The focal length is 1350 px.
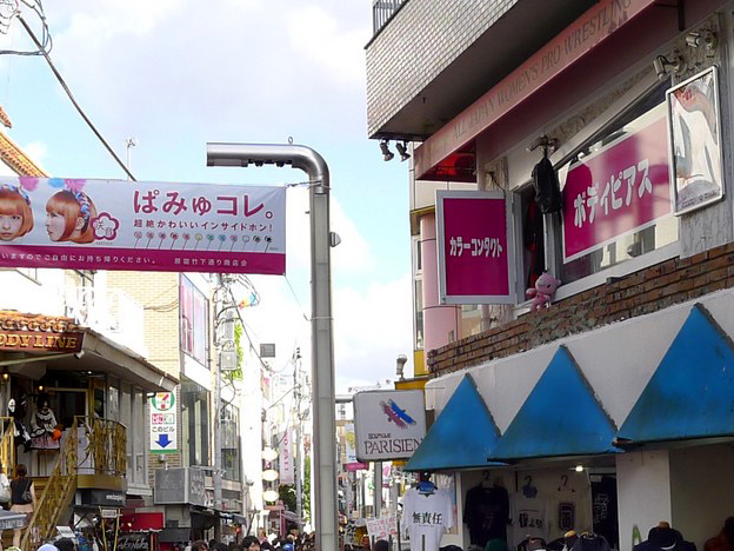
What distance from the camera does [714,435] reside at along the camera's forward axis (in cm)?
960

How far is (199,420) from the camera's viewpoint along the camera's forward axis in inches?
2361

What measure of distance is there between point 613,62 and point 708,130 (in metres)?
2.07

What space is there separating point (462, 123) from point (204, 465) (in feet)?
147

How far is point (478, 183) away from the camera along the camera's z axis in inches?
663

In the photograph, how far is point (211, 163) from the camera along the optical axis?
45.7ft

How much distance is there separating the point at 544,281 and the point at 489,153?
2.37 metres

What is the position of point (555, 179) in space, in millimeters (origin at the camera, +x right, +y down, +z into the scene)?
(2062, -1028, 14675)

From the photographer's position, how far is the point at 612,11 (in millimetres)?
11881

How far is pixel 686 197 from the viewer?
11.4 meters

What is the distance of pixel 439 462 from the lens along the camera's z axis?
1549cm

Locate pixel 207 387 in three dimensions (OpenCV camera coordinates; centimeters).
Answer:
(-717, 517, 6204)

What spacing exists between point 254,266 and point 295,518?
168 ft

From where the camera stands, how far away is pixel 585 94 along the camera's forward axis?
543 inches

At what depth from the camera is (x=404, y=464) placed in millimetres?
17285

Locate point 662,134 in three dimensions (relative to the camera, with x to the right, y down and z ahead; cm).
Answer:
(271, -127, 1231)

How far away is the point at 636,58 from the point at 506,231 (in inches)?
124
